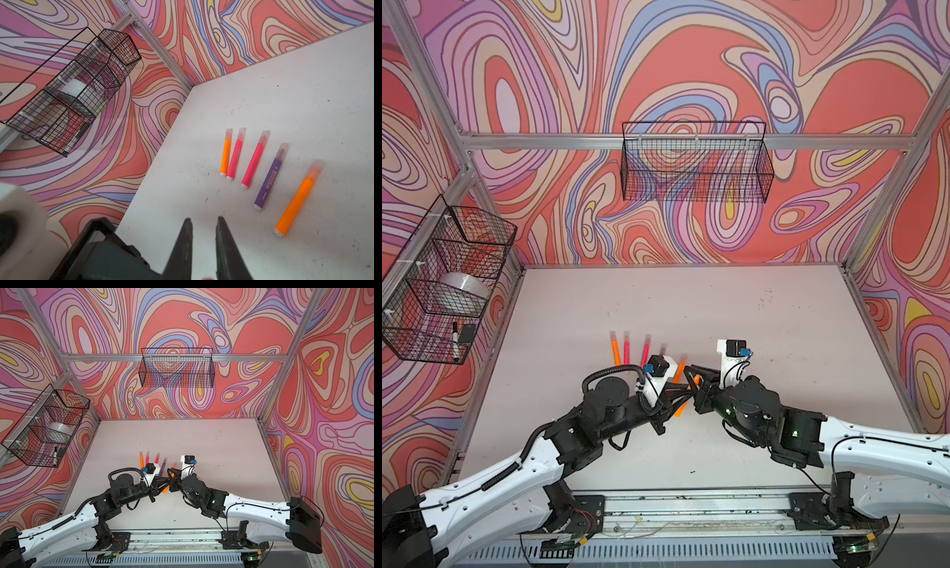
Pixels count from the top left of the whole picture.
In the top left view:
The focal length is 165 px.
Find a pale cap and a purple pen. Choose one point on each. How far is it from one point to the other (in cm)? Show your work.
Pale cap: pixel (283, 149), depth: about 34.6 cm
Purple pen: pixel (267, 183), depth: about 32.0 cm
Difference in the image plane: about 7.4 cm
Depth difference = 34.6 - 32.0 = 2.6 cm
Straight-line distance = sqrt(difference in the image plane^2 + depth difference^2) = sqrt(7.4^2 + 2.6^2) = 7.8 cm
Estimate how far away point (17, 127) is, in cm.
41.9
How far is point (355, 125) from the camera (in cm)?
29.4
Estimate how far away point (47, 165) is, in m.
0.49
